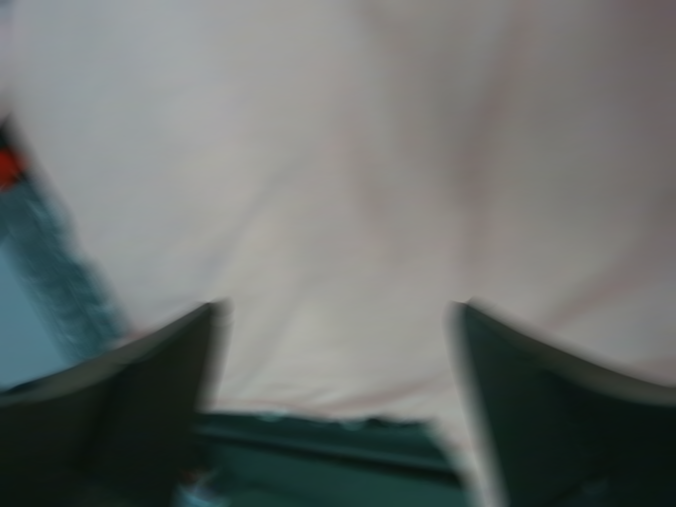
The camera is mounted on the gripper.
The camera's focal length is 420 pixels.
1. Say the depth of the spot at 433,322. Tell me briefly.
Approximately 24.2 centimeters.
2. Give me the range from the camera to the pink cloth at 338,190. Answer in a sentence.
It's 24.5 centimeters away.
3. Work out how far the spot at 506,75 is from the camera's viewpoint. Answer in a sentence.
I'd say 17.1 centimeters.
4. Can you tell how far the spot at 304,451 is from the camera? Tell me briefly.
Roughly 38.6 centimeters.
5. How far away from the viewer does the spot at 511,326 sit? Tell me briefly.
Approximately 11.7 centimeters.
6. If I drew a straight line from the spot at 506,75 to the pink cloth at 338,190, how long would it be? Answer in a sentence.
My estimate is 10.9 centimeters.
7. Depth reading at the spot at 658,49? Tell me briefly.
14.2 centimeters from the camera.
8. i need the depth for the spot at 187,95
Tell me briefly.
About 28.9 centimeters from the camera.
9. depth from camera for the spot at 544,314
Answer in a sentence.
It's 20.3 centimeters away.
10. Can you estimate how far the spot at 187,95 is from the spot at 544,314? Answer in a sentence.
They're about 26.6 centimeters apart.
